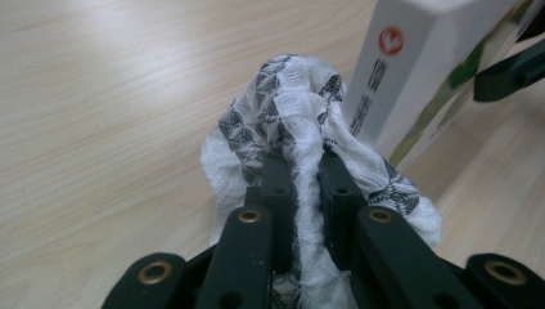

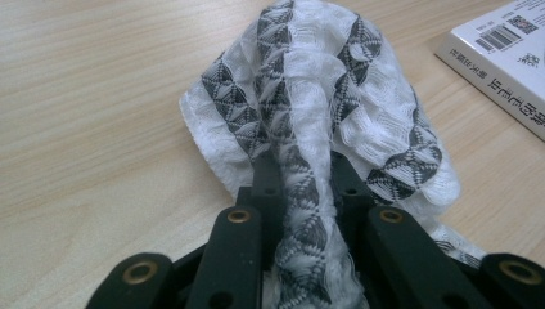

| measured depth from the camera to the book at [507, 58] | 149 mm |
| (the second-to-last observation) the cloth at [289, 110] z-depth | 100 mm |
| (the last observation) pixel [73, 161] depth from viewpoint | 118 mm |
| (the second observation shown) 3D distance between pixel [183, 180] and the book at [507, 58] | 179 mm |
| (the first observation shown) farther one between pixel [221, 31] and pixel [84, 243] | pixel [221, 31] |
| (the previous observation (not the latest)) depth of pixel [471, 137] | 230 mm |
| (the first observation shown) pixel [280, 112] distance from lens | 99 mm |
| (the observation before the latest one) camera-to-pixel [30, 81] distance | 208 mm |
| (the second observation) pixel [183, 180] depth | 118 mm |
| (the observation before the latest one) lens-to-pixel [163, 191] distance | 165 mm |
